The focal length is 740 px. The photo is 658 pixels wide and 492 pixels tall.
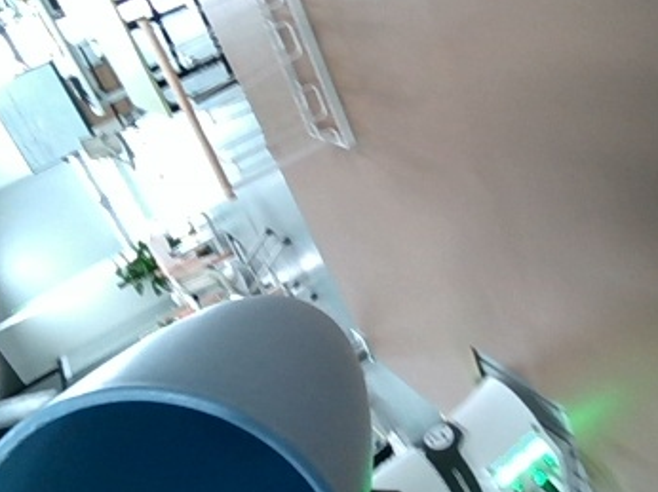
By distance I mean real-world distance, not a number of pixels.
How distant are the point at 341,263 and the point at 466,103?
753 mm

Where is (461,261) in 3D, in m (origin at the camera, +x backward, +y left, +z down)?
(-0.885, -0.161, 0.019)

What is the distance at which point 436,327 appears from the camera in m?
1.099

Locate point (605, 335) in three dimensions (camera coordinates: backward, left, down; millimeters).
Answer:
(-664, -259, 84)

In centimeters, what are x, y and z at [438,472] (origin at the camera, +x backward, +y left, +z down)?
(-87.1, -13.2, 27.3)

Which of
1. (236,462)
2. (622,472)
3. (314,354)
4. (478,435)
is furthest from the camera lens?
(478,435)

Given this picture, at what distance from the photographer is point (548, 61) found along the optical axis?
1.779 ft

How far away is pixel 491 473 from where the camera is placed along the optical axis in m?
0.876

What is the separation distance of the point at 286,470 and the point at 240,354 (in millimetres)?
84

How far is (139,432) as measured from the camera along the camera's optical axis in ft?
0.677

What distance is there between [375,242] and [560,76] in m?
0.636

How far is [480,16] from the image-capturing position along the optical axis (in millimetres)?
595

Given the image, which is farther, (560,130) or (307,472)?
(560,130)

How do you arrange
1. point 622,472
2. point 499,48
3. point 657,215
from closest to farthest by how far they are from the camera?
1. point 657,215
2. point 499,48
3. point 622,472

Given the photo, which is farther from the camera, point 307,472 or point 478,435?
point 478,435

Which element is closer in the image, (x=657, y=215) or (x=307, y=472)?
(x=307, y=472)

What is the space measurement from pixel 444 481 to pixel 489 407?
11.4cm

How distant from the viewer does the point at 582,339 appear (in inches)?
27.84

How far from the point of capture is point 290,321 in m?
0.179

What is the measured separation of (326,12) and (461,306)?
1.329 ft

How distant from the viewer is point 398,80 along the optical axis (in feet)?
2.595

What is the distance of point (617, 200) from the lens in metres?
0.550

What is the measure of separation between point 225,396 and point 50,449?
63mm
